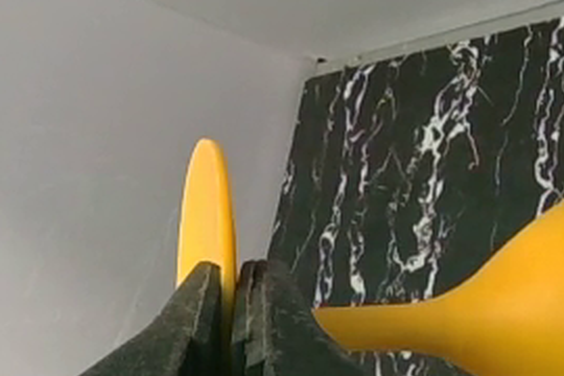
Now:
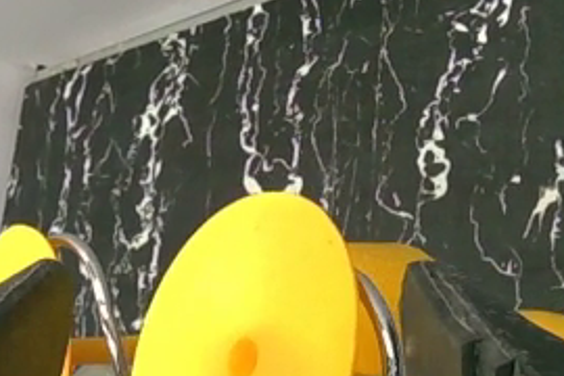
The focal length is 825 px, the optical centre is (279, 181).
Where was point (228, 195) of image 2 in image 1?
[517, 229]
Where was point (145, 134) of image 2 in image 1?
[427, 149]
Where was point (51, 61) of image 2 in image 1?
[332, 56]
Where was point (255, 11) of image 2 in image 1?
[562, 24]
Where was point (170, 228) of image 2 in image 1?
[448, 256]
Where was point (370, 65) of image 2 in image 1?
out of view
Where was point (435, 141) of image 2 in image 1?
out of view
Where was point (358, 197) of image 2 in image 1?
out of view
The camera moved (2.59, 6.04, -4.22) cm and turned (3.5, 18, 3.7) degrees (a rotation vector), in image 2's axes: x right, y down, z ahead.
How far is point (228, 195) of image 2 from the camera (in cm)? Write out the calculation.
In image 1: (517, 229)
Lens distortion: small
Without the rotation = (517, 229) rotated by (-3.5, -18, -3.7) degrees = (256, 271)
Parallax in y = 271 - 195 = 76 px
Pixels from centre = 271 - 181 = 90 px
Depth = (focal length * move down - pixels from centre * move ahead) / parallax = (825 * 6.04 - 90 * (-4.22)) / 76 = (4983 - (-379.8)) / 76 = 5362.8 / 76 = 70.6 cm
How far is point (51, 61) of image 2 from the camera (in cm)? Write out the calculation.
In image 1: (332, 56)
Lens distortion: small
Without the rotation = (332, 56) rotated by (-3.5, -18, -3.7) degrees = (62, 110)
Parallax in y = 110 - 61 = 49 px
Pixels from centre = 110 - 181 = -71 px
Depth = (focal length * move down - pixels from centre * move ahead) / parallax = (825 * 6.04 - (-71) * (-4.22)) / 49 = (4983 - 299.62) / 49 = 4683.38 / 49 = 95.6 cm
